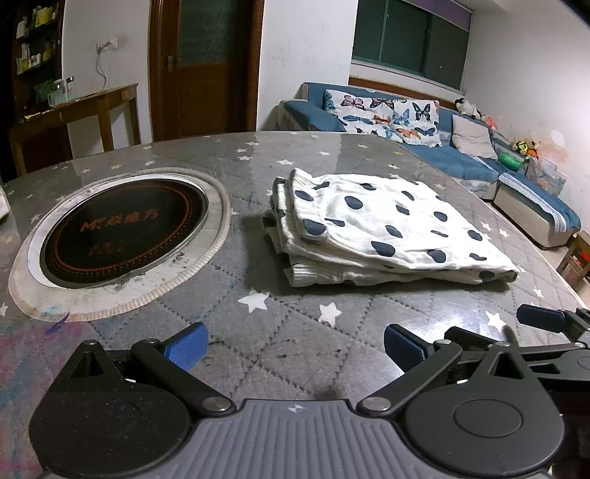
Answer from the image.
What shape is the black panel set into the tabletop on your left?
The black panel is round.
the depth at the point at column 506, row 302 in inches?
9.0 in
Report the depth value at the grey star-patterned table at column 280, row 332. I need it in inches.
7.6 in
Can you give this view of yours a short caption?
A folded cloth rests on a table in front of a black gripper, with a blue sofa in the room behind.
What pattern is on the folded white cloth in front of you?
Dark oval spots
